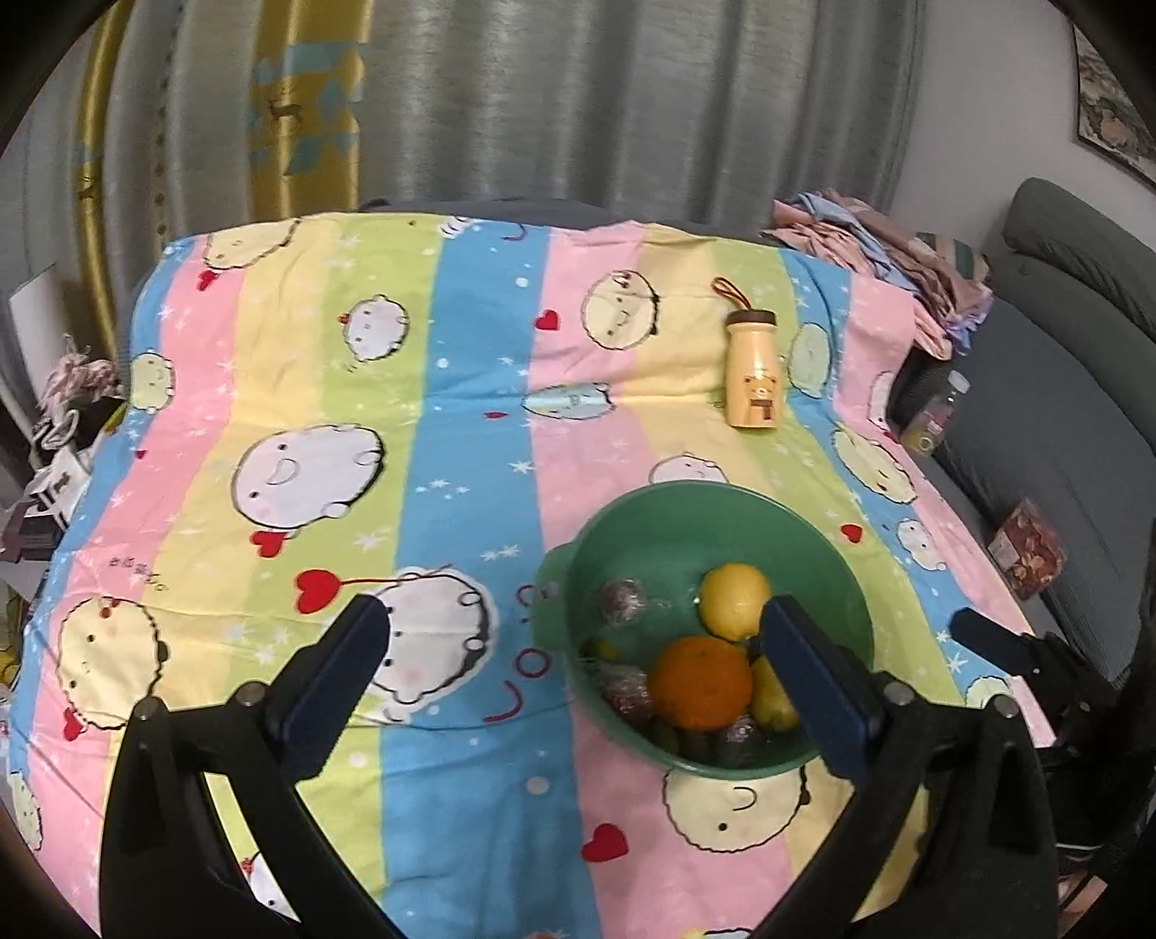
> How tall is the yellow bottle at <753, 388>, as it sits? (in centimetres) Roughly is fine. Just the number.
12
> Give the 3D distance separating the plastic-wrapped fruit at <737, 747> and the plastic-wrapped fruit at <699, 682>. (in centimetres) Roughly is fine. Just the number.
5
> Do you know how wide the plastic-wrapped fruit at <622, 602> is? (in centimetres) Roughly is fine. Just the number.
3
